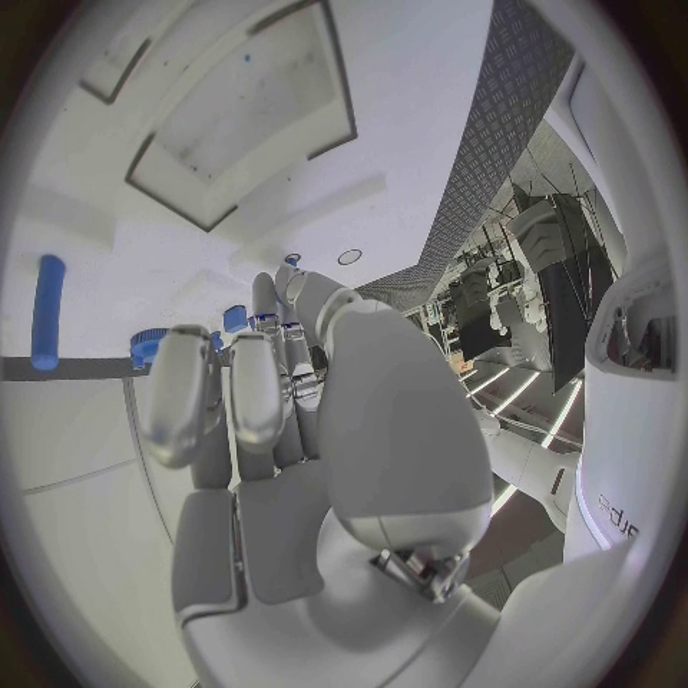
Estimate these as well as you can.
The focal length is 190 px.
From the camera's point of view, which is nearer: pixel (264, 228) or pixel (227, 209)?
Pixel (227, 209)
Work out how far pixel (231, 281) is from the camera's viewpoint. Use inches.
5.4 in
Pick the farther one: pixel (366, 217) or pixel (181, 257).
Pixel (366, 217)
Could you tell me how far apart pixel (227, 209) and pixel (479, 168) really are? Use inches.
6.4 in
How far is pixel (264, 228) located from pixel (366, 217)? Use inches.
2.7 in
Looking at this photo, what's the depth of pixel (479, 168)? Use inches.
3.7 in
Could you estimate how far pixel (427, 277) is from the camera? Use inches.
12.7 in
